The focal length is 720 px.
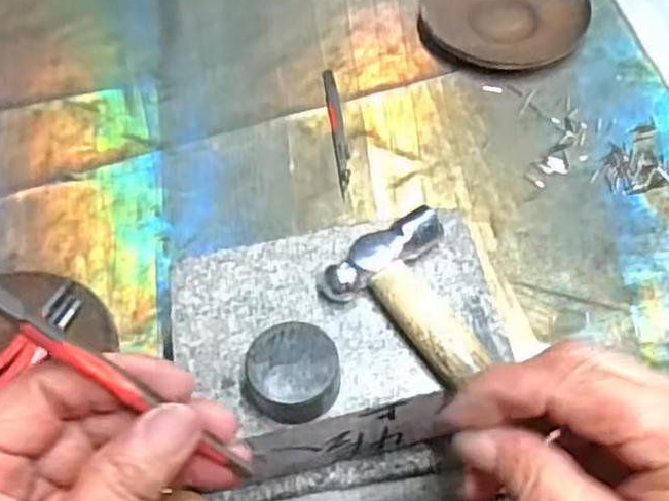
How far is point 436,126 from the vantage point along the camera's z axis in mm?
464

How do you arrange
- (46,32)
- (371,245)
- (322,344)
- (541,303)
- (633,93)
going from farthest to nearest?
1. (46,32)
2. (633,93)
3. (541,303)
4. (371,245)
5. (322,344)

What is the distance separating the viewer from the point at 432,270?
336 millimetres

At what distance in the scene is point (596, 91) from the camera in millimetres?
484

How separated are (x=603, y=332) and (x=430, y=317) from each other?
0.130 metres

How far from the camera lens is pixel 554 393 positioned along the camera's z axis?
0.639 feet

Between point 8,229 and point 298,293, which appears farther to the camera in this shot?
point 8,229

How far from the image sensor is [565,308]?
390 mm

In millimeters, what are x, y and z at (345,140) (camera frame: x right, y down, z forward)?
(8, -70, 462)

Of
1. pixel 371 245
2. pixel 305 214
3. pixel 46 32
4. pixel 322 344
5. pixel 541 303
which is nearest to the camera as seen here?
pixel 322 344

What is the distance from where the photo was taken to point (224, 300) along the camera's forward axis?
333 millimetres

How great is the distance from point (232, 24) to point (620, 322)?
0.345m

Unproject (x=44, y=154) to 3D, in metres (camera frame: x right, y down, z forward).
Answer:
(-0.185, -0.061, 0.467)

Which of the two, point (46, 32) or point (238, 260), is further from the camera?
point (46, 32)

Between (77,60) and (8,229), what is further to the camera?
(77,60)

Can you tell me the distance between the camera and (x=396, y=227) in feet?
1.083

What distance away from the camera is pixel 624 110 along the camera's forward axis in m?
0.473

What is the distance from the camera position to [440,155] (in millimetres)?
451

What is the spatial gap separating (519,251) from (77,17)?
0.364m

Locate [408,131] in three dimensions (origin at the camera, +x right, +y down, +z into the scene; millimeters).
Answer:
(47, -75, 460)

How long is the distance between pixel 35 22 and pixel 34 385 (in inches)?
16.36

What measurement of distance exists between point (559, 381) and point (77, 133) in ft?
1.240

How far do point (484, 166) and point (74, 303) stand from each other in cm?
25.4
